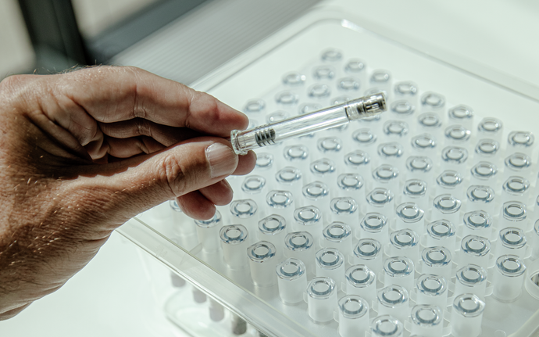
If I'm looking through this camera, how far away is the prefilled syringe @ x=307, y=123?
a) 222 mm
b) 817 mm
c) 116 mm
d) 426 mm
d
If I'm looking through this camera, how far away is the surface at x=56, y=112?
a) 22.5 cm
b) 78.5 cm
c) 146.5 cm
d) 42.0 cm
d
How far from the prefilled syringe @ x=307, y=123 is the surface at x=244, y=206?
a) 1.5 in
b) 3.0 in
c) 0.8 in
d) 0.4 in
b
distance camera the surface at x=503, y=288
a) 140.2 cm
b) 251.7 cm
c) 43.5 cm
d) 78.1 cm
c
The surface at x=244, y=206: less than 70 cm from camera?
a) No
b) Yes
b
